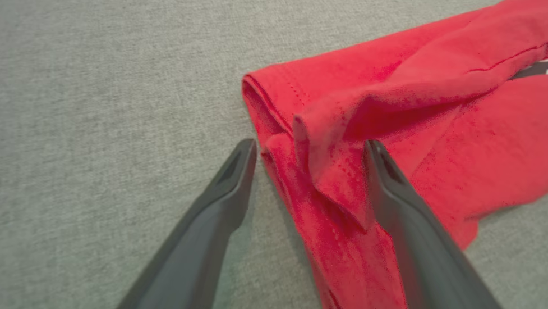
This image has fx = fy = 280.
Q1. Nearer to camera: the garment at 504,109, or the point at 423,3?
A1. The garment at 504,109.

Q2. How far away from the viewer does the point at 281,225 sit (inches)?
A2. Approx. 4.3in.

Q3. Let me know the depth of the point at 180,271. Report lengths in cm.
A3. Approx. 6.6cm.

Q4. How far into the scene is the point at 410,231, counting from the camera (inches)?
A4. Approx. 2.8in.

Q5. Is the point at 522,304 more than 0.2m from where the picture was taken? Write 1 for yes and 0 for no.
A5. 0

